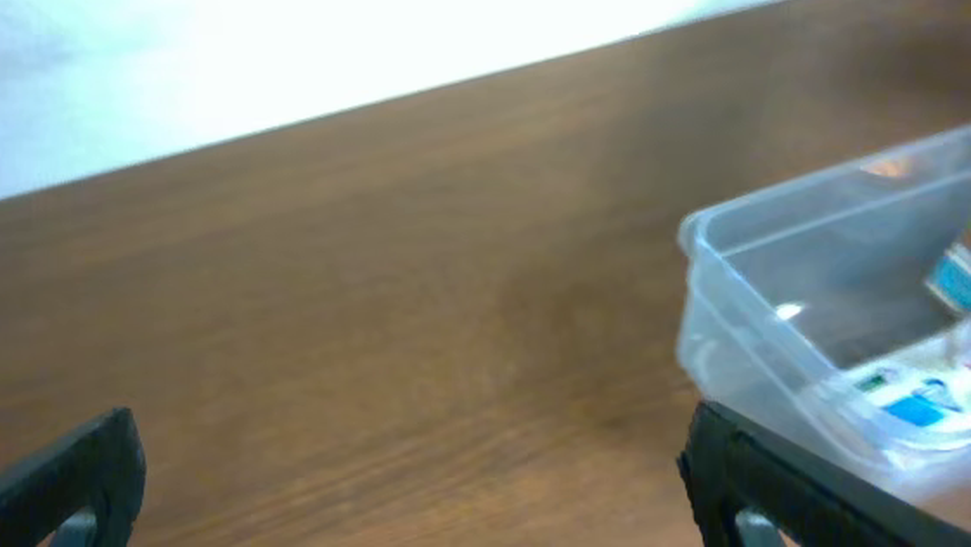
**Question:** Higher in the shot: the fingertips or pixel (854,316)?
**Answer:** Pixel (854,316).

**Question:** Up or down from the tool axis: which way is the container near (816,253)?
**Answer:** Down.

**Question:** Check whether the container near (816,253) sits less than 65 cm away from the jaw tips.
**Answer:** Yes.

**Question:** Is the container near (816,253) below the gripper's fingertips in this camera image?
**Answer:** No.

